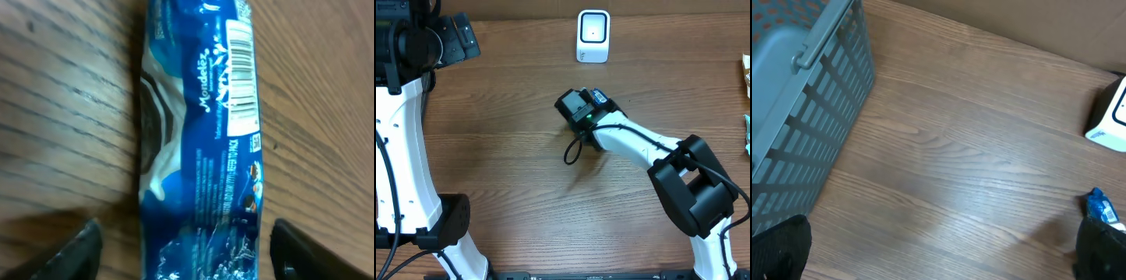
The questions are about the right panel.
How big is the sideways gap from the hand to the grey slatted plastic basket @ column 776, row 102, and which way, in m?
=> 0.138 m to the left
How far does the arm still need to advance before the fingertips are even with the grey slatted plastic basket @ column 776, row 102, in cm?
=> around 13.4 cm
